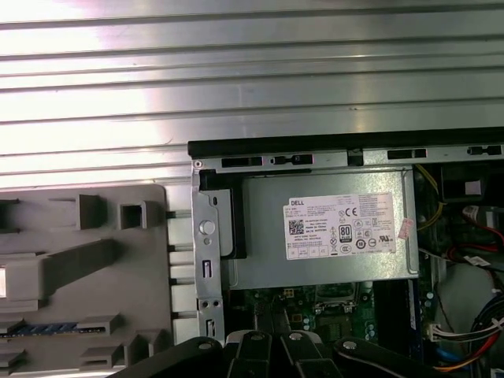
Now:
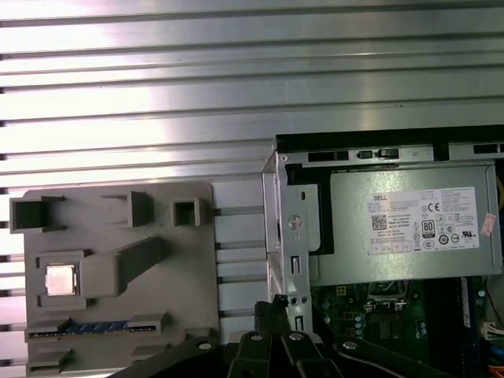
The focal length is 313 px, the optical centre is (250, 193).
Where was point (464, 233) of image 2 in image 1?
[381, 237]
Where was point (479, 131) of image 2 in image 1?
[392, 136]
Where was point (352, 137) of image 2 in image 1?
[267, 143]
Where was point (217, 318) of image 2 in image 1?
[169, 319]
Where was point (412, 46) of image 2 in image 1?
[365, 49]
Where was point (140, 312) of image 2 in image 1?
[93, 313]
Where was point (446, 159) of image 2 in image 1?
[361, 164]
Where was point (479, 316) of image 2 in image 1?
[428, 318]
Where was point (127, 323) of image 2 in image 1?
[77, 324]
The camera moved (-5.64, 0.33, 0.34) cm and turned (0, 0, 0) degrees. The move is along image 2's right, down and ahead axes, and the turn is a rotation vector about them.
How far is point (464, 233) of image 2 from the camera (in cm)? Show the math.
Same point in image 1: (381, 237)
Lens distortion: small
With the camera's turn undone = (381, 237) rotated by (0, 0, 0) degrees = (381, 237)
Disparity in x = 381 − 464 = -83 px
Pixels from centre = 381 − 250 = 131 px
Depth = (focal length × move right − pixels from centre × move ahead) ÷ disparity = (313 × (-5.64) − 131 × 0.34) ÷ (-83) = (-1765.32 − 44.54) ÷ (-83) = -1809.86 ÷ (-83) = 21.8 cm
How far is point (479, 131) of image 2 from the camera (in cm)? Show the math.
Same point in image 1: (392, 136)
Lens distortion: small
With the camera's turn undone = (392, 136) rotated by (0, 0, 0) degrees = (392, 136)
Disparity in x = 392 − 479 = -87 px
Pixels from centre = 392 − 250 = 142 px
Depth = (focal length × move right − pixels from centre × move ahead) ÷ disparity = (313 × (-5.64) − 142 × 0.34) ÷ (-87) = (-1765.32 − 48.28) ÷ (-87) = -1813.6 ÷ (-87) = 20.8 cm
